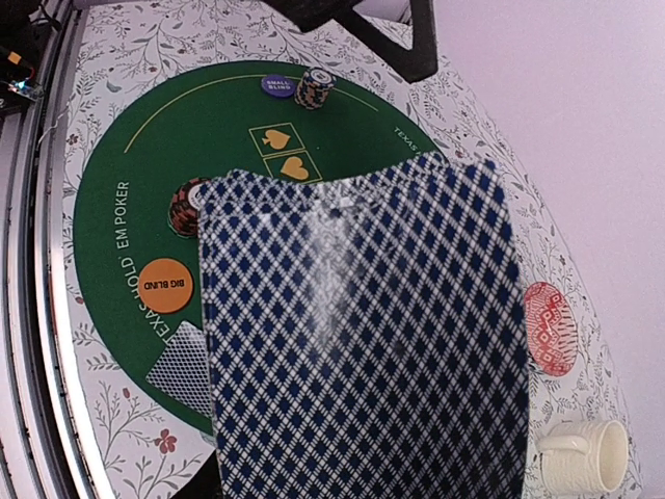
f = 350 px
(1) If I'm looking through this camera, how far away is the spot at (236, 42)? A rough figure will do. Don't use digits.
Solution: Forty-five centimetres
(2) How far away from the viewer does the spot at (564, 122) sit? A rough figure will do. Don't use digits.
Solution: Forty-nine centimetres
(3) How far away from the viewer does the spot at (556, 291) sit? A rough figure will do. Don't use digits.
Solution: Thirty-nine centimetres
(4) Please identify which of the spot at (180, 213) and the spot at (382, 265) is nearest the camera.
Solution: The spot at (382, 265)
(5) Quick one: depth of the spot at (75, 338)? A rough figure will do. Don't use digits.
Solution: Twenty-three centimetres
(6) Tell me the distance from the camera to the spot at (597, 472). A rough figure will do. Don't use digits.
Solution: Twenty-six centimetres
